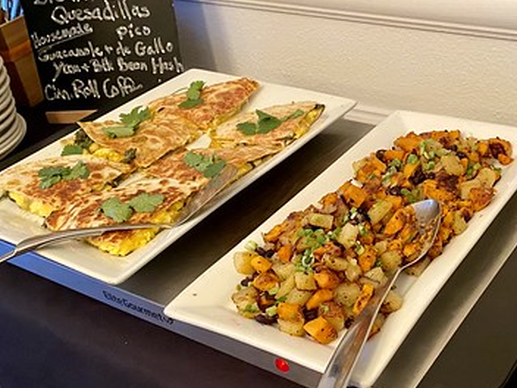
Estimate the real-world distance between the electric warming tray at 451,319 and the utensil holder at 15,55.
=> Roughly 25.5 in.
